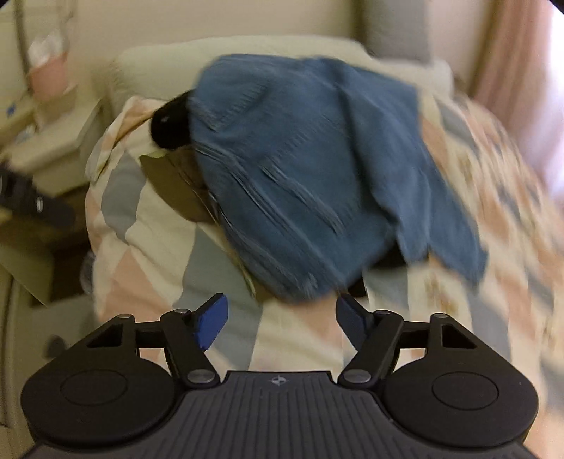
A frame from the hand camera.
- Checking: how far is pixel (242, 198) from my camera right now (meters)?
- 0.279 m
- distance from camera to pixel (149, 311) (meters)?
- 0.311 m
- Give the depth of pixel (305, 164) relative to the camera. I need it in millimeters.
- 281 mm
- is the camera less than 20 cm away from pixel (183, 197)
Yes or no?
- No
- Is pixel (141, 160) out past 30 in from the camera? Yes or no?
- No
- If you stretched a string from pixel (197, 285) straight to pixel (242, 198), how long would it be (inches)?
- 5.2 in
